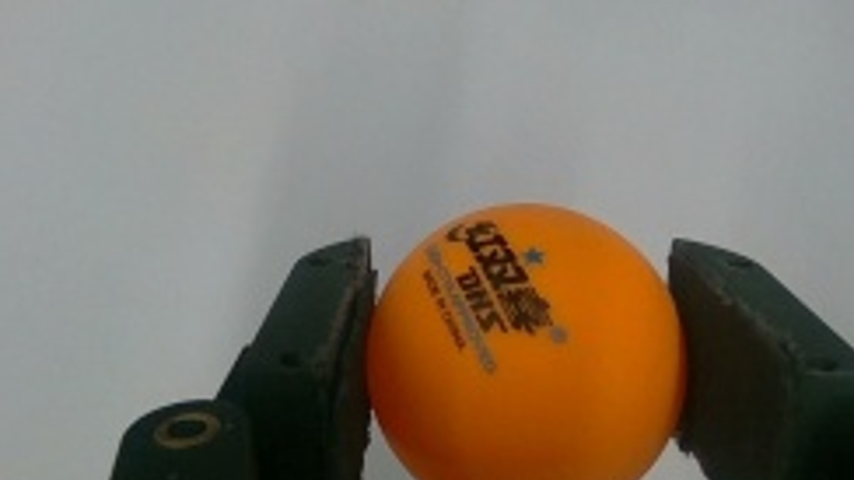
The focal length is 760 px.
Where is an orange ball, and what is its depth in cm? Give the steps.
Pixel: (523, 334)
Edge pixels: (369, 364), (684, 364)
Apparent size = 684 - 369 = 315 px
True size: about 3.4 cm
Distance = focal length * true size / apparent size = 760 * 3.4 / 315 = 8.2 cm
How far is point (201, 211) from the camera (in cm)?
29.0
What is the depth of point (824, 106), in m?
0.249
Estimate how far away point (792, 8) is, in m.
0.260
